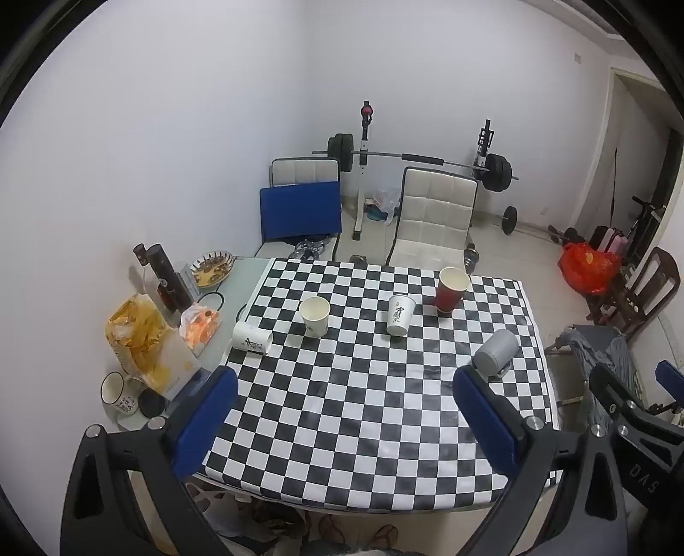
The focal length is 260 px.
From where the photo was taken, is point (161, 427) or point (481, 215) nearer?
point (161, 427)

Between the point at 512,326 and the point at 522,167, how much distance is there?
2116 mm

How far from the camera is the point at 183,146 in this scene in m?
0.638

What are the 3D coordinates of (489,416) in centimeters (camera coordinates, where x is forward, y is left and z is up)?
(8.0, -5.5, -4.8)

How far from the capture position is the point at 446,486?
39.0 cm

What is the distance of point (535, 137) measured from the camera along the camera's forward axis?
5.270 ft

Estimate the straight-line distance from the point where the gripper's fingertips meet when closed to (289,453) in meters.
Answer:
0.452

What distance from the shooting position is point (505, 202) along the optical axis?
7.142 feet

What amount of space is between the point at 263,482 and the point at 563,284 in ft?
8.500

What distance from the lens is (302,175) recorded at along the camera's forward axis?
1.370 meters

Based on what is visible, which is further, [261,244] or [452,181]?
[261,244]

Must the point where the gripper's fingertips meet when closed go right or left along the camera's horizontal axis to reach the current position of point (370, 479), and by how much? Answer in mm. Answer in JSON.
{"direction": "right", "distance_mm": 54}

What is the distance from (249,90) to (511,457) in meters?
1.374

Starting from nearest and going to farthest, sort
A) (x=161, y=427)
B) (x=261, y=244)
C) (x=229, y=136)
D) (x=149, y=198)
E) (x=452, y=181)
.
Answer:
(x=161, y=427) < (x=149, y=198) < (x=229, y=136) < (x=452, y=181) < (x=261, y=244)

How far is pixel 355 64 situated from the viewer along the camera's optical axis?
1.489 metres

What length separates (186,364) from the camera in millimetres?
522

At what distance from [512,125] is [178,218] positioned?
2.507 metres

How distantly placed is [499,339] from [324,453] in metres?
0.476

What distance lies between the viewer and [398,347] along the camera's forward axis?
0.632 metres

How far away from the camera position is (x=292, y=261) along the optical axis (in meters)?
0.858

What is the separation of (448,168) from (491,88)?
88.1 cm

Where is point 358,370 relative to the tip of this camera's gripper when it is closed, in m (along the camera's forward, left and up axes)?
(0.460, -0.037, -0.152)

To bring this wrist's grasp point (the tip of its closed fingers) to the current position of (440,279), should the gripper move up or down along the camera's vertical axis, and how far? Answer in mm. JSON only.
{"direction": "up", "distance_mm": 62}

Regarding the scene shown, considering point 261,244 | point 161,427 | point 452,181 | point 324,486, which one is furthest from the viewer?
point 261,244

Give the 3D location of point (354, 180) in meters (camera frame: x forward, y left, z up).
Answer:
(2.305, -0.102, 1.018)

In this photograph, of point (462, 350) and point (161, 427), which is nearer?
point (161, 427)

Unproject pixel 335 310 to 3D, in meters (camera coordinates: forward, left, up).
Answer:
(0.715, 0.021, -0.055)
